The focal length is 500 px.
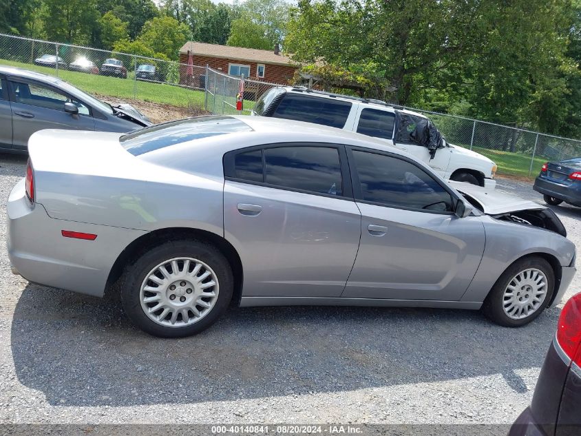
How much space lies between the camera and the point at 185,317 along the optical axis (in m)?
3.66

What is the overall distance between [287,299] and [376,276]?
2.49 feet

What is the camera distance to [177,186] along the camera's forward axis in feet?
11.4

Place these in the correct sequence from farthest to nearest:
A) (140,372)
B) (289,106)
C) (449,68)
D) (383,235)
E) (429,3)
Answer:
(449,68) → (429,3) → (289,106) → (383,235) → (140,372)

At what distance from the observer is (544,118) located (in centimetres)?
3482

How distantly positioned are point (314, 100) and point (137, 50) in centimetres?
4551

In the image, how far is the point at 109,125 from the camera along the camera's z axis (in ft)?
27.3

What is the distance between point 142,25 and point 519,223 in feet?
273

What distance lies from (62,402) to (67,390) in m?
0.12

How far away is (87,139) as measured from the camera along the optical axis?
4159 millimetres

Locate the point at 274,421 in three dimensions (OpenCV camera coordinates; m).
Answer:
(-0.10, 1.20, 2.97)

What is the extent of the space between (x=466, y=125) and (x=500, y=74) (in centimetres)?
313

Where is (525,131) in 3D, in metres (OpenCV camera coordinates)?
(8.84, -3.24, 18.96)

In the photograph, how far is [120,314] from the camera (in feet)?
12.9

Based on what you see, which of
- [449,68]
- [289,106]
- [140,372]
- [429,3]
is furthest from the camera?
[449,68]

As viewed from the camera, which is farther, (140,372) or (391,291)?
(391,291)

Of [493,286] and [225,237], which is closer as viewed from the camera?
[225,237]

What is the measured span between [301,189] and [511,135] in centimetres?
1894

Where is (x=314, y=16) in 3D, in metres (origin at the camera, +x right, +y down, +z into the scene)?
(0.99, -8.20, 20.48)

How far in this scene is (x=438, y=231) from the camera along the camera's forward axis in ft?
13.8

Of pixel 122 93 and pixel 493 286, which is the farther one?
pixel 122 93

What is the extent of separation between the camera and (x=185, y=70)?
3396 cm

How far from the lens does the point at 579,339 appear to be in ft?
6.29
